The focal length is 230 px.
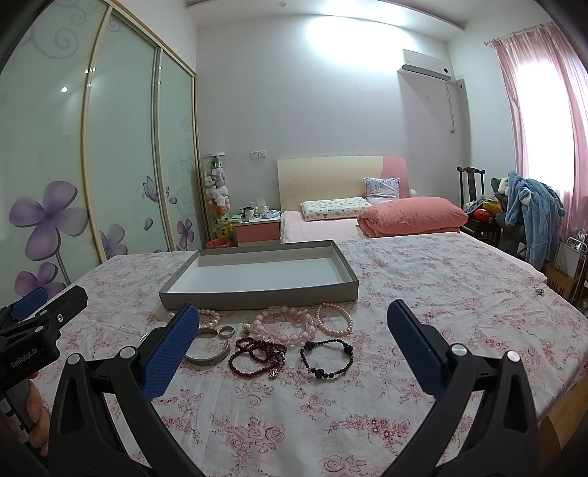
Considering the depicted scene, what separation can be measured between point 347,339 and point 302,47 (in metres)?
2.90

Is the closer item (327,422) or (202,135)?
(327,422)

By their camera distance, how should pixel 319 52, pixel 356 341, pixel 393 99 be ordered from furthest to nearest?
pixel 393 99
pixel 319 52
pixel 356 341

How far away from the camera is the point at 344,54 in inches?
77.92

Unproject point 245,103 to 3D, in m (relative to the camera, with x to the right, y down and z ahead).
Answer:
(-0.529, -1.483, 2.145)

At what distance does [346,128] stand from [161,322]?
98.72 inches

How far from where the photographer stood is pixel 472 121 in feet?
6.72

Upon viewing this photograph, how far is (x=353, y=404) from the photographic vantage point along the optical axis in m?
0.16

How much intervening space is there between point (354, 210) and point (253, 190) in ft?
3.62

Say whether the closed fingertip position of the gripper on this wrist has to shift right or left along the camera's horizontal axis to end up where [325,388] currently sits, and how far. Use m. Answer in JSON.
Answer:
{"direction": "right", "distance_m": 0.030}

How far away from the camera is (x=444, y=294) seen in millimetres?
311

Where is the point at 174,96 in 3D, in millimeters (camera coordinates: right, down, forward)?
(-1129, -1349, 1623)

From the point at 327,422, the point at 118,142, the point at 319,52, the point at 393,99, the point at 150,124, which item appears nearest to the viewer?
the point at 327,422

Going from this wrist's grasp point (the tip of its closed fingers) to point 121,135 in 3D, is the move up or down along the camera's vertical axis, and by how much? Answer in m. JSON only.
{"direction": "up", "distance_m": 0.682}

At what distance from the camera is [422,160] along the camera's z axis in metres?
2.36

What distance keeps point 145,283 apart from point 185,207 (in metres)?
1.74

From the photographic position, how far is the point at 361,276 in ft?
1.34

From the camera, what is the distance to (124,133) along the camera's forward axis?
104.5 centimetres

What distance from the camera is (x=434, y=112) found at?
7.171 ft

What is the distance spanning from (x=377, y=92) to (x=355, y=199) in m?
1.37

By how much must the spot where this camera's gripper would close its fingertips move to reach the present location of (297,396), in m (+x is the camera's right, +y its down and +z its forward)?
(0.003, 0.118, 0.052)

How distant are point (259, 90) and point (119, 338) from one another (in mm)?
2584

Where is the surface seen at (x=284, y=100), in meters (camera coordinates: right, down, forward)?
(-0.095, -1.508, 2.153)

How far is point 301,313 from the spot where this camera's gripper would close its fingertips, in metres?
0.18

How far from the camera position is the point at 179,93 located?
5.644 feet

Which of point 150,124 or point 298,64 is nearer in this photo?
point 150,124
